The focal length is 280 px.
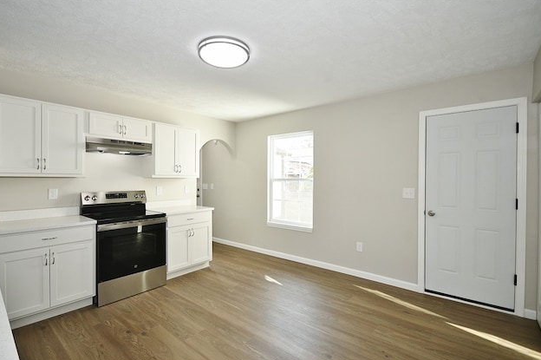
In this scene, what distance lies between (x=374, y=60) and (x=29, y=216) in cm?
395

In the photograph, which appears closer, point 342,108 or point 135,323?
point 135,323

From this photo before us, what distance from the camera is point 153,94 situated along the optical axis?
3.67 meters

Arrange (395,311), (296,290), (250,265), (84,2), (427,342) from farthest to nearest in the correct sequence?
(250,265) > (296,290) > (395,311) > (427,342) > (84,2)

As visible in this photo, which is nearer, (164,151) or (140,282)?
(140,282)

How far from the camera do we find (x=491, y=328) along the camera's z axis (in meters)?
2.58

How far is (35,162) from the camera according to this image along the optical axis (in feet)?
9.32

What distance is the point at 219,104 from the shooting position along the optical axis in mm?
4133

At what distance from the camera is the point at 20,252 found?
251 centimetres

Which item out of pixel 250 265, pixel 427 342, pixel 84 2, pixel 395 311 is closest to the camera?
pixel 84 2

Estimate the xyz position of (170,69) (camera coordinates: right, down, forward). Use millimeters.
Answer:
(-1038, -1142, 2862)

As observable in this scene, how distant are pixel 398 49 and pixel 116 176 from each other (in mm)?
3632

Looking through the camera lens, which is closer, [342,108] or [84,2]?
[84,2]

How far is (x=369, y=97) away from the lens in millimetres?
3762

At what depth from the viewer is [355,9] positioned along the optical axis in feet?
6.08

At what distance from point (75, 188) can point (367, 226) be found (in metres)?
3.76

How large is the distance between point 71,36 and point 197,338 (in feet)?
8.91

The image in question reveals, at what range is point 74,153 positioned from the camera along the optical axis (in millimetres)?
3117

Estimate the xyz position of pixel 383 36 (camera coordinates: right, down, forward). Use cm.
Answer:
(90, -114, 220)

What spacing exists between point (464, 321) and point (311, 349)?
5.31ft

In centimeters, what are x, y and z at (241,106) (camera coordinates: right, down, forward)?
(-44, -113, 423)

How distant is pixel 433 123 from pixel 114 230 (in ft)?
12.8

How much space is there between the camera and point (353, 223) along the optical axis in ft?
12.9
